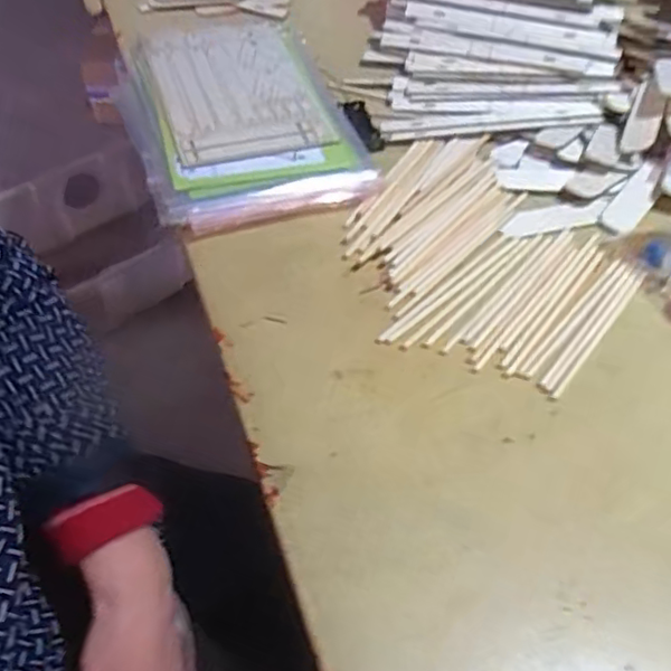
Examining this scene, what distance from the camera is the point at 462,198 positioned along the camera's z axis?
21.69 inches

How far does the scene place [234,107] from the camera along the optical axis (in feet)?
1.89

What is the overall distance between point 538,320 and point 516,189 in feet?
0.47

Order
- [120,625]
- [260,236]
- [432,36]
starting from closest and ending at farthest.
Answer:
[120,625] → [260,236] → [432,36]

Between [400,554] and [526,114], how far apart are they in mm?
421

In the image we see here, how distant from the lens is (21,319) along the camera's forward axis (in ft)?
1.36

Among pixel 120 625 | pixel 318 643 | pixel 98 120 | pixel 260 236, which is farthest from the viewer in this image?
pixel 98 120

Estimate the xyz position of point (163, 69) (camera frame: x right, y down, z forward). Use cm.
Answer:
(-15.5, -24.1, 61.4)

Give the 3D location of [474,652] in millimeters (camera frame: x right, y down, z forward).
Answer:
(69, 158, 338)

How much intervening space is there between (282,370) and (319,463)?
0.233ft

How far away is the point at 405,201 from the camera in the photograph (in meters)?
0.54

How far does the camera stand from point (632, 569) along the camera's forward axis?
0.37 m

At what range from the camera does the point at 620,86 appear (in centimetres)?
62.4

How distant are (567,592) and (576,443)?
0.09 m

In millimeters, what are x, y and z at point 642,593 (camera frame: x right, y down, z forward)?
(162, 136, 358)

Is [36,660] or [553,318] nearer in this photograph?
[36,660]

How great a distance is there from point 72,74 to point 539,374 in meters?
1.67

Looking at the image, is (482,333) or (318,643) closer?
(318,643)

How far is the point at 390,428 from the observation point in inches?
16.42

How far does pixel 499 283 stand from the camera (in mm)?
497

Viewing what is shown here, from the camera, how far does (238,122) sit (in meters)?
0.56

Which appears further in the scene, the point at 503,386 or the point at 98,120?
the point at 98,120

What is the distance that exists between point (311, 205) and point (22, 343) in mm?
236
